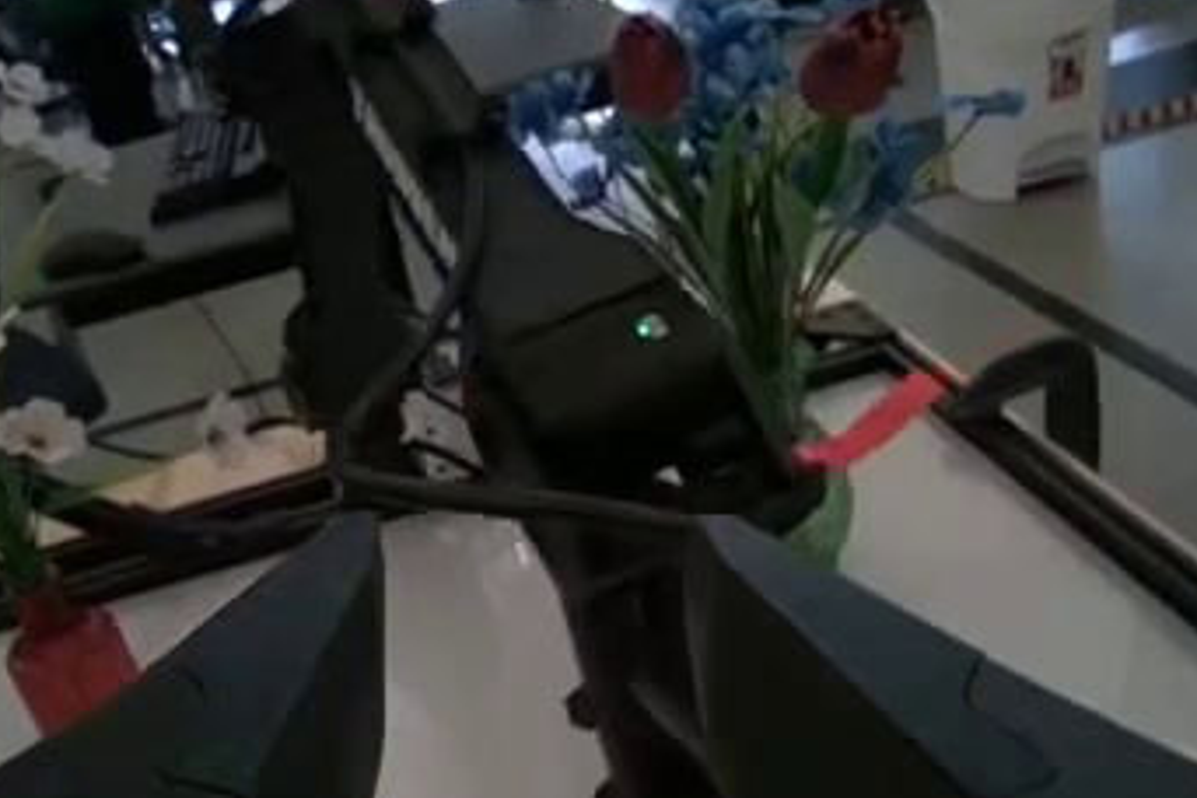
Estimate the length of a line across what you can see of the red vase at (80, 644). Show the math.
True size ≈ 5.8 cm
Edges: (14, 677), (117, 626)
Size in the image = √((117 - 14)² + (677 - 626)²) = 115 px
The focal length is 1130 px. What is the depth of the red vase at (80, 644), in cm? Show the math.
Distance from the camera = focal length · true size / size in the image = 1130 · 5.8 / 115 = 57.0 cm
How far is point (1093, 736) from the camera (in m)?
0.063
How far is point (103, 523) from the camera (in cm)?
74.9
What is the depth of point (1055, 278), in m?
2.592
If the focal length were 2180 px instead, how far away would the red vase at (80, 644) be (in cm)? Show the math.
Distance from the camera = focal length · true size / size in the image = 2180 · 5.8 / 115 = 109.9 cm
